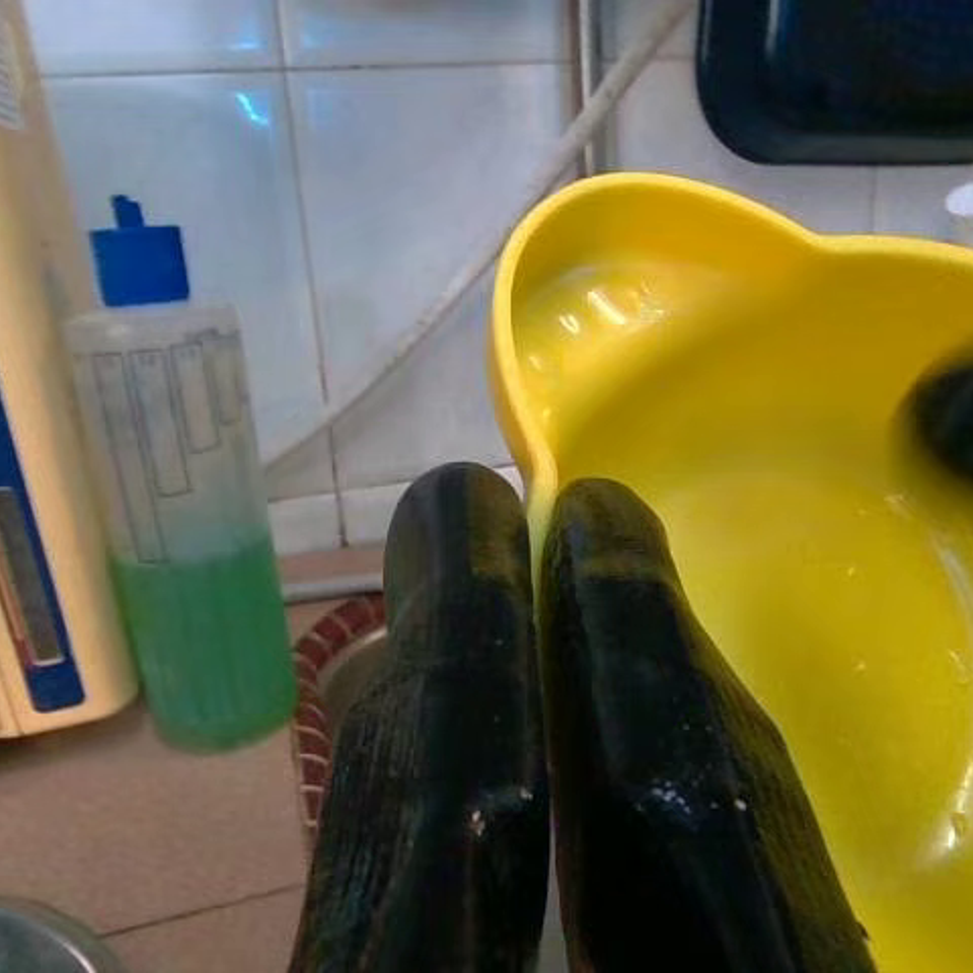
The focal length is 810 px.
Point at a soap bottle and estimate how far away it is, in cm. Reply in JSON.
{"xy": [191, 528], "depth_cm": 28.6}
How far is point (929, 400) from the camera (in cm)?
14.7
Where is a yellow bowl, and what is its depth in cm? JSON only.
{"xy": [828, 570], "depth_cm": 15.5}
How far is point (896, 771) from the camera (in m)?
0.15
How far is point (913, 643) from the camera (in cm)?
15.3
